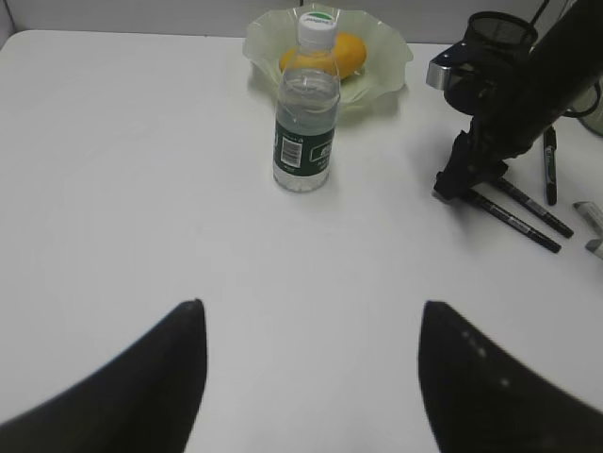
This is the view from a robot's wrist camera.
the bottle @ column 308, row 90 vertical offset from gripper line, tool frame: 1.1 in up
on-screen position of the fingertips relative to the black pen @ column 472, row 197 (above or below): below
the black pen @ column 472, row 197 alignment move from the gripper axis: 6.9 in to the right; 3.5 in down
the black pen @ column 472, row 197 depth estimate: 19.3 in
